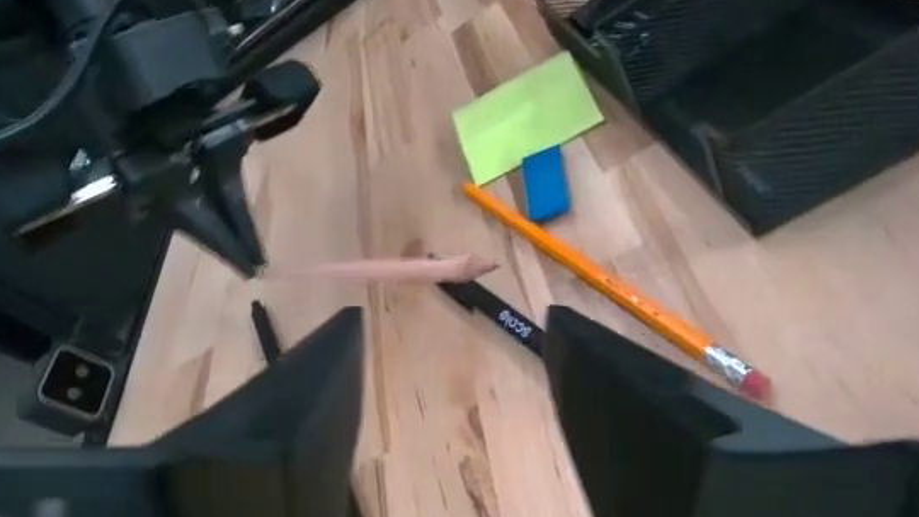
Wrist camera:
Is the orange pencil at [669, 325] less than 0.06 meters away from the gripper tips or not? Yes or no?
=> No
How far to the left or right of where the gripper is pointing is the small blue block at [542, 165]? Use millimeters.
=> Around 57 millimeters right.
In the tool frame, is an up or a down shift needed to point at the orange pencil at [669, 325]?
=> Move the gripper down.
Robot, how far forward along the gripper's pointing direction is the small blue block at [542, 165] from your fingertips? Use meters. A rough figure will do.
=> Close to 0.18 meters.
